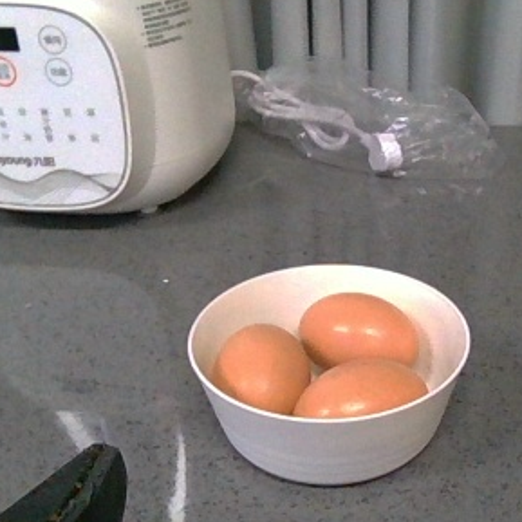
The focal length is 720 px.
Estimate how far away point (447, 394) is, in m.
0.285
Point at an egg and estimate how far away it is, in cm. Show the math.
Location: (365, 385)
Endpoints: (298, 397), (419, 377)
Size in pixels = sqrt((419 - 298)**2 + (397 - 377)**2) = 123 px
True size ~ 5.0 cm
Depth = focal length * true size / size in pixels = 720 * 5.0 / 123 = 29.3 cm
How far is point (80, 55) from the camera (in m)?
0.433
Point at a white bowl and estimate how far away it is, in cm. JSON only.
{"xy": [297, 448], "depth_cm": 27.3}
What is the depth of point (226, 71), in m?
0.571
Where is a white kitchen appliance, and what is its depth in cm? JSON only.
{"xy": [60, 37], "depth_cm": 42.9}
